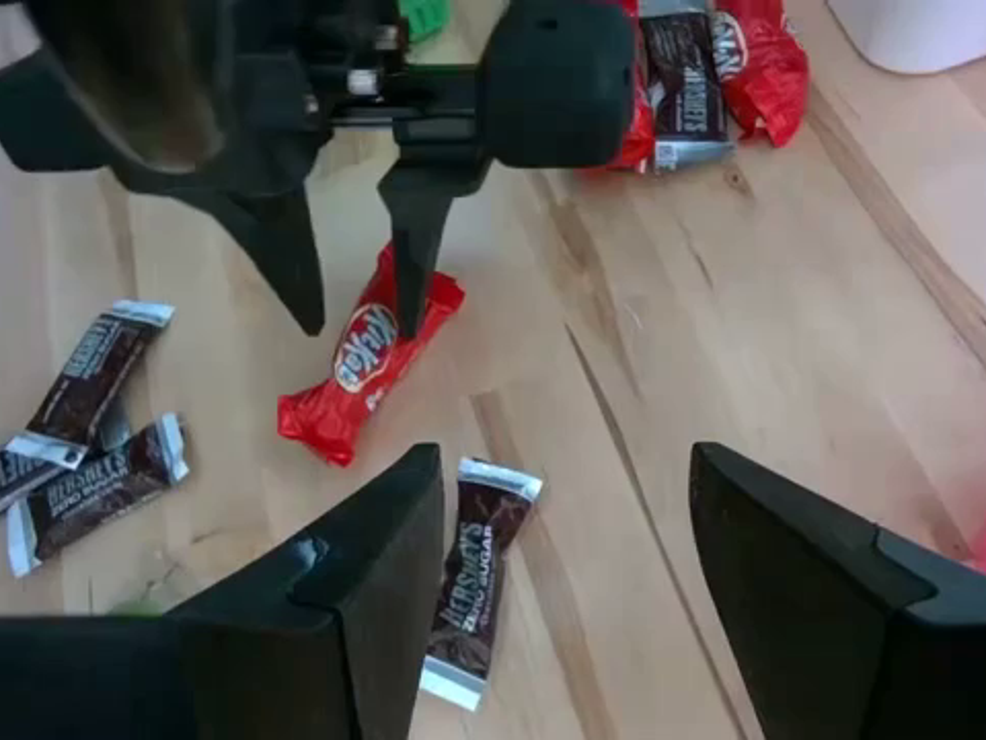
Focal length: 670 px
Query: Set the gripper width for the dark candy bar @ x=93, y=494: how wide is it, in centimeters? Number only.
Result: 2.3
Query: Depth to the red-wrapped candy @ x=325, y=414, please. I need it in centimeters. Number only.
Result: 23.9
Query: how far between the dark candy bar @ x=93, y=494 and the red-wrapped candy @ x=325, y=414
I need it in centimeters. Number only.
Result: 10.4
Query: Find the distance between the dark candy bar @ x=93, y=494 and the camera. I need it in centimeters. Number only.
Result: 25.8
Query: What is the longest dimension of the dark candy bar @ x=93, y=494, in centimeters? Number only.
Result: 8.0
